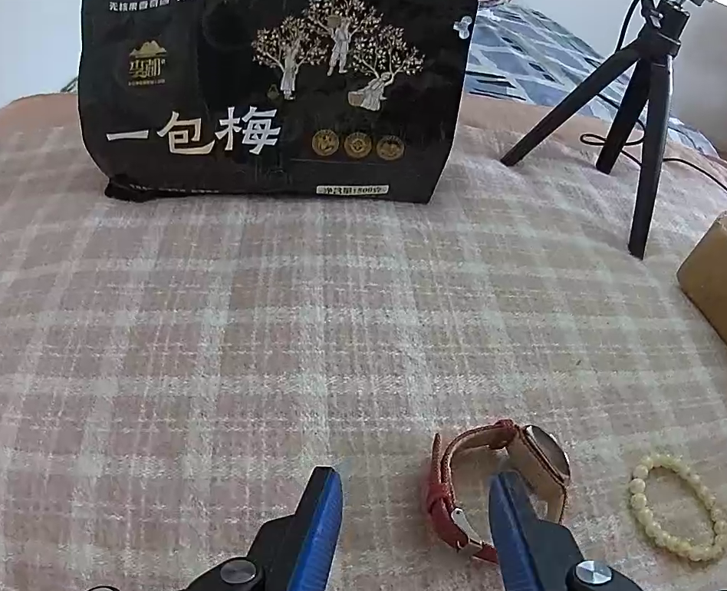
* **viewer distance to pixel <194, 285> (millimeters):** 241
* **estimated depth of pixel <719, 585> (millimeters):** 145
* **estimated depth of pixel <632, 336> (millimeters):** 254
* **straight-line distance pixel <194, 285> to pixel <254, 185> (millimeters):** 85
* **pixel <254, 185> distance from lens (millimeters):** 293
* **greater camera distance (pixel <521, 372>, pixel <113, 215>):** pixel <113, 215>
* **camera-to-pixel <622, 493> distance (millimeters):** 181
